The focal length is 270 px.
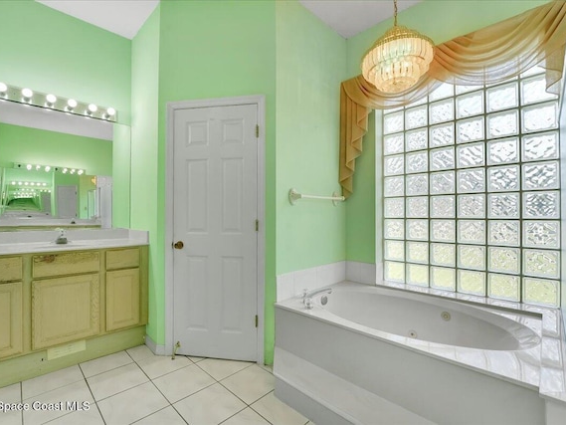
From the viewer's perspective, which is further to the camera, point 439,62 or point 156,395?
point 439,62

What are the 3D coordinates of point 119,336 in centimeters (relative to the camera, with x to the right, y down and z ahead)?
(-135, 103, 222)

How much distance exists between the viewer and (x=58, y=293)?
1917 mm

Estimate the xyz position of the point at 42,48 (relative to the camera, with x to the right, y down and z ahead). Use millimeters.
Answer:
(-2003, -1365, 2205)

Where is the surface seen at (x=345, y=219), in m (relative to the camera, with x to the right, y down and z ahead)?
(0.59, 0.07, 2.62)

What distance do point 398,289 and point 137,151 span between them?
99.3 inches

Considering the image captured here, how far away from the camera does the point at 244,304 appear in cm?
205

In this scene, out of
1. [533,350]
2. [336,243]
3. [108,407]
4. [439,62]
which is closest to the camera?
[533,350]

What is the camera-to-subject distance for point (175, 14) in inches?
84.6

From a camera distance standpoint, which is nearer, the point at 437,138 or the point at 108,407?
the point at 108,407

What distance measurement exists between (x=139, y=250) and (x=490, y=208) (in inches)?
107

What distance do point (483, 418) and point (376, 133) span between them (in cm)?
200

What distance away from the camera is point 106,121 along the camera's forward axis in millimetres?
2540

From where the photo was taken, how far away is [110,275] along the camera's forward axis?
7.10 ft

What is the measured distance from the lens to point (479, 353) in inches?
46.1

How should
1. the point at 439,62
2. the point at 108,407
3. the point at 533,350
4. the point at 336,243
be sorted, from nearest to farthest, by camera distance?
1. the point at 533,350
2. the point at 108,407
3. the point at 439,62
4. the point at 336,243

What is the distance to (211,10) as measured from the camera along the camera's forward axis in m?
2.10

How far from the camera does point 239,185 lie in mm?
2068

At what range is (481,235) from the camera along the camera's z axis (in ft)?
6.46

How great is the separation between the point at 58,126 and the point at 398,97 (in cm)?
289

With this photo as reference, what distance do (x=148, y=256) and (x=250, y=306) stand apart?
39.2 inches

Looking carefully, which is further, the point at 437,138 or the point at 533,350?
the point at 437,138

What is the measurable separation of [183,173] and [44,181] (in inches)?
52.3
